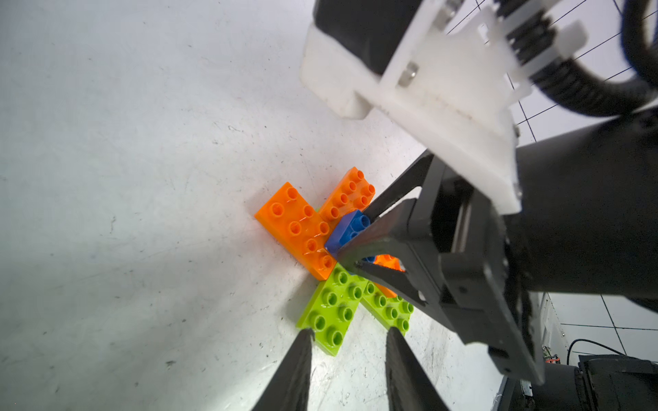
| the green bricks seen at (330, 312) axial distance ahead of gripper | 4cm |
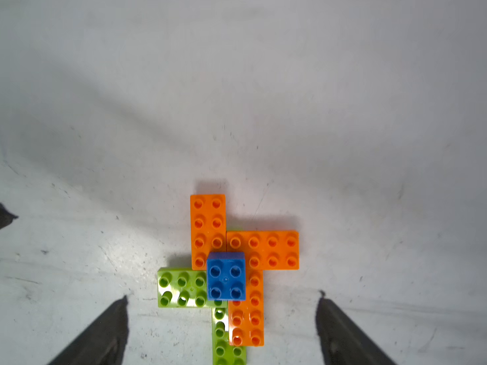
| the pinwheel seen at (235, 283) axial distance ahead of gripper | 6cm |
